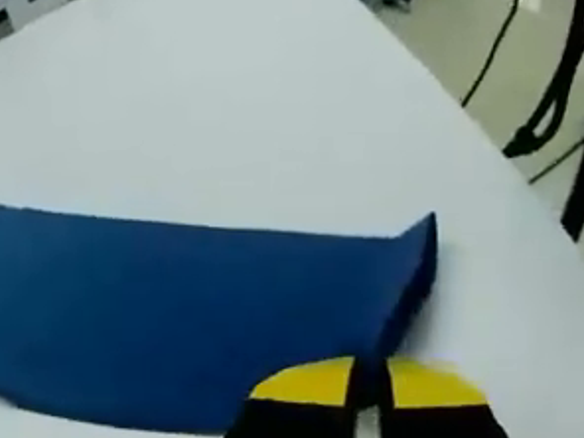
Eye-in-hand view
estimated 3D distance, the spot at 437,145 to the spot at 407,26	81.5 inches.
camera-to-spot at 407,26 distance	77.9 inches.
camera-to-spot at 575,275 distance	5.8 inches.
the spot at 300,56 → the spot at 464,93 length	56.0 inches.
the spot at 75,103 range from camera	15.1 inches.
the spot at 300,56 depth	12.8 inches.
